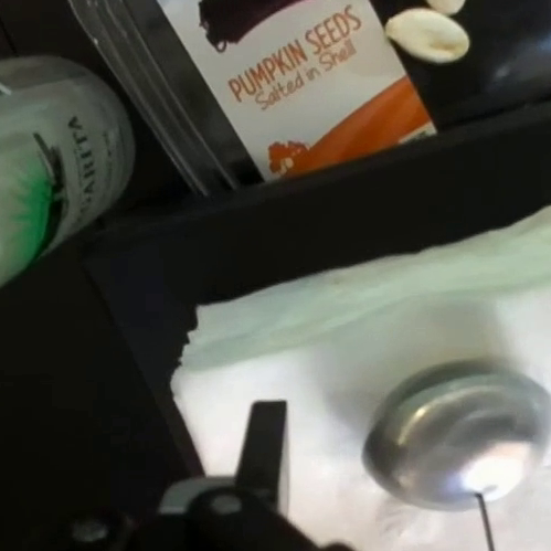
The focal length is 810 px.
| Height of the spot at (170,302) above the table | 0.040 metres. |
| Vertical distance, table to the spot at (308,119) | 0.000 metres. |
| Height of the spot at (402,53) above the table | 0.000 metres. |
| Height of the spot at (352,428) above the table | 0.082 metres. |
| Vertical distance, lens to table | 0.239 metres. |
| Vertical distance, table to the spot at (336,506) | 0.083 metres. |
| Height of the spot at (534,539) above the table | 0.076 metres. |
